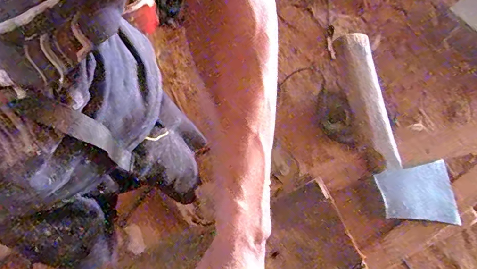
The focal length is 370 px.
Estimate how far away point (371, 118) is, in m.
0.45
